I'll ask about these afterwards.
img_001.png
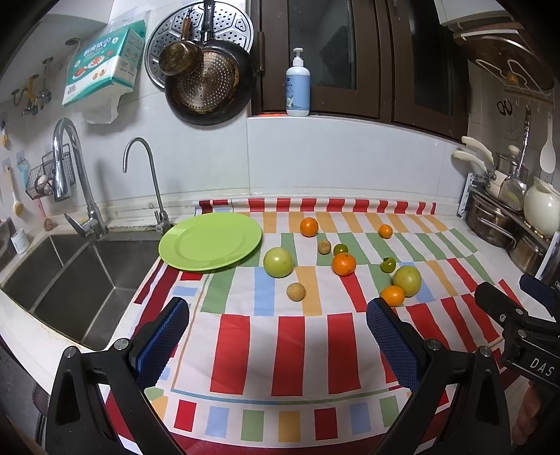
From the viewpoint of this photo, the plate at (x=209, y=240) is 44.7 cm away.
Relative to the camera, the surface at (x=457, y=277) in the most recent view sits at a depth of 32.5 cm.
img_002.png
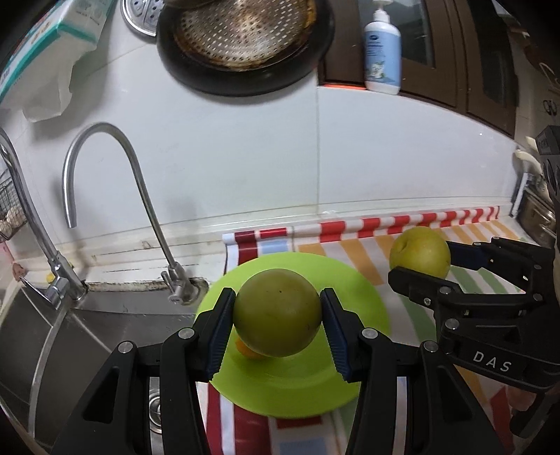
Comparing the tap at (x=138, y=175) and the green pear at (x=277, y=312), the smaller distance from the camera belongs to the green pear.
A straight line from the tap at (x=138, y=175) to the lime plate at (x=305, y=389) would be 27.3 cm long.
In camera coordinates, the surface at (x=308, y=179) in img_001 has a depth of 54.9 cm.
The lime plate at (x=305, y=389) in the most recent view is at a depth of 16.6 cm.
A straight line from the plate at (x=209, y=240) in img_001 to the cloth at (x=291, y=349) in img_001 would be 29.4 cm long.
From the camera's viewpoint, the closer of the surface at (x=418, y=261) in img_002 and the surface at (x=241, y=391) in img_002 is the surface at (x=418, y=261) in img_002.
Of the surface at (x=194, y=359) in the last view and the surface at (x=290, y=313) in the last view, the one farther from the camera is the surface at (x=290, y=313) in the last view.
